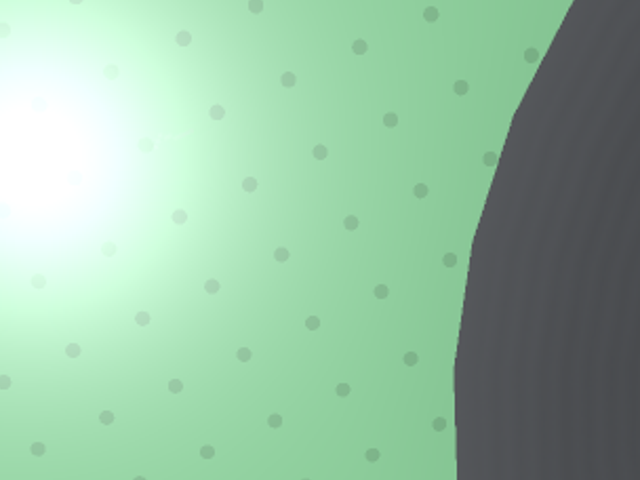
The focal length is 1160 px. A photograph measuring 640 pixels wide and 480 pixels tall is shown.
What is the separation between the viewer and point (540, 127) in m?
0.146

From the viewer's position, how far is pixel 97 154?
156 millimetres

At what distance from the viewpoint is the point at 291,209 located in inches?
6.26

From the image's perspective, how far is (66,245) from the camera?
0.156 m

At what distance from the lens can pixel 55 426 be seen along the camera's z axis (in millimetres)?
158
